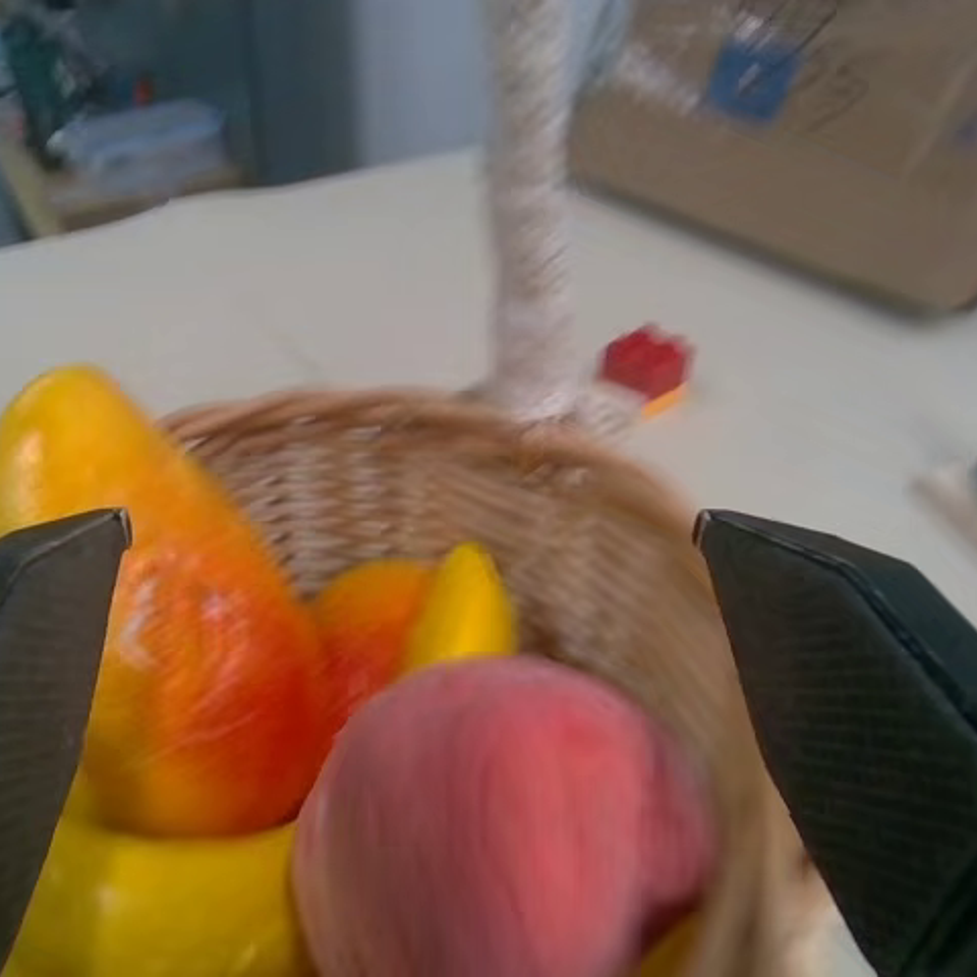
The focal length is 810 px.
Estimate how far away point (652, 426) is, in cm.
41.1
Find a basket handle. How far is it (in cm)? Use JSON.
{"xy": [532, 385], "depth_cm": 21.2}
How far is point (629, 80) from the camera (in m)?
0.613
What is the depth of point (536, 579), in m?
0.241
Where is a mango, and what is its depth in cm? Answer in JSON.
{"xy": [206, 731], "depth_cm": 16.1}
